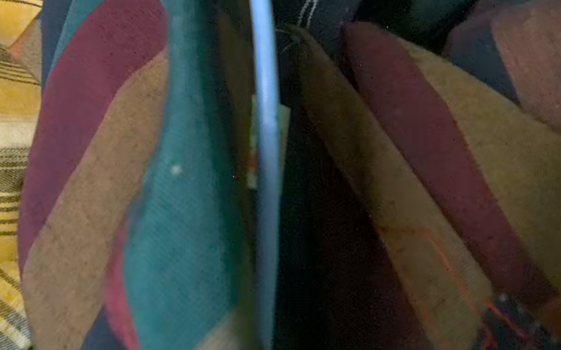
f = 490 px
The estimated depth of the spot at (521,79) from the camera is 0.141 metres.
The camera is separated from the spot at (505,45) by 0.146 metres.
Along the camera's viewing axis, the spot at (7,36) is 0.401 metres out.
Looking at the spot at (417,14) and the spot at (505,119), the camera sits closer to the spot at (505,119).
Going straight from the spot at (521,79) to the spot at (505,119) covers 0.027 metres.
